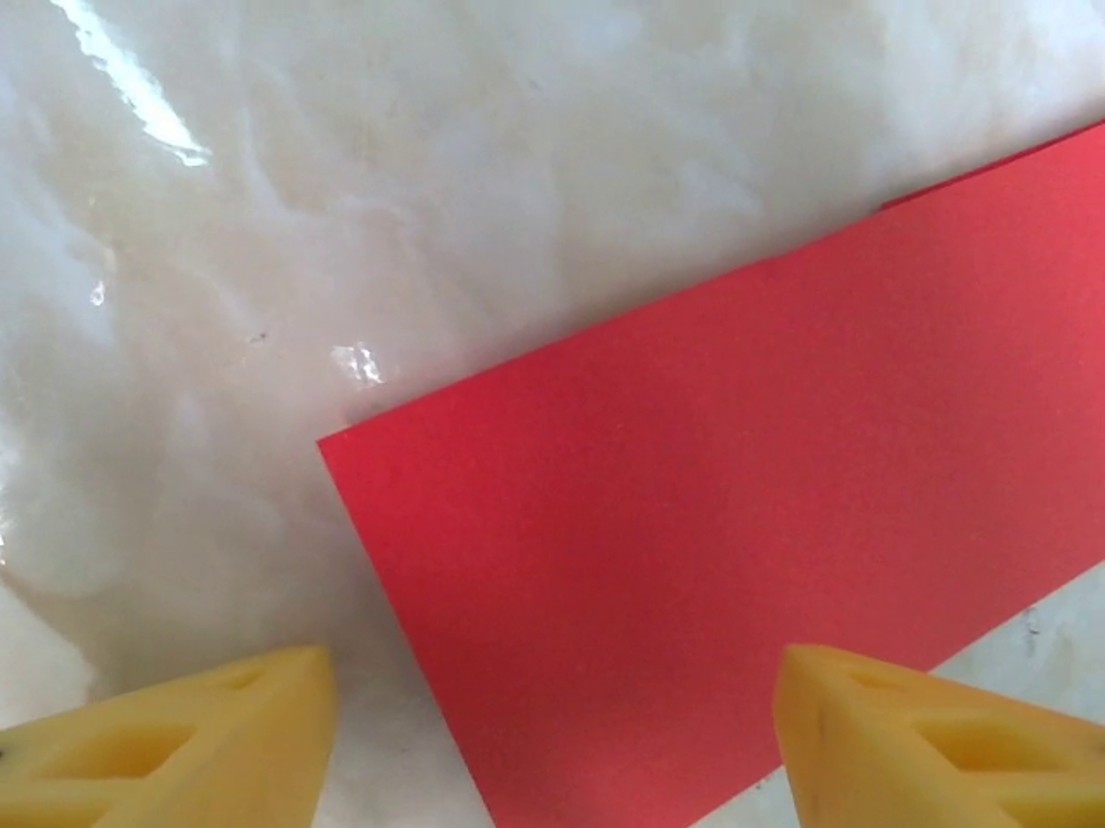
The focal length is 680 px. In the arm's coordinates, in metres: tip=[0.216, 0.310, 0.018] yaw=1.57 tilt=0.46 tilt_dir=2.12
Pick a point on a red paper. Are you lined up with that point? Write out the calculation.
Red paper: at (838, 444)
Going straight down, the gripper lands at: (535, 648)
Gap right in the image ~ 0.055 m
Gap up in the image ~ 0.025 m
Image right, in the arm's axes = (cos(yaw), sin(yaw)) = (cos(1.57), sin(1.57)) = (0.001, 1.000)
Image up, in the arm's axes = (-sin(yaw), cos(yaw)) = (-1.000, 0.001)
Move = gap right * image right + gap up * image up = 0.055 * (0.001, 1.000) + 0.025 * (-1.000, 0.001) = (-0.025, 0.055) m
New position = tip + move = (0.216, 0.310) + (-0.025, 0.055) = (0.191, 0.365) m
Length of the move = sqrt((-0.025)**2 + 0.055**2) = 0.060 m
Lined up (within 0.02 m)? 0.060 >= 0.02, so no
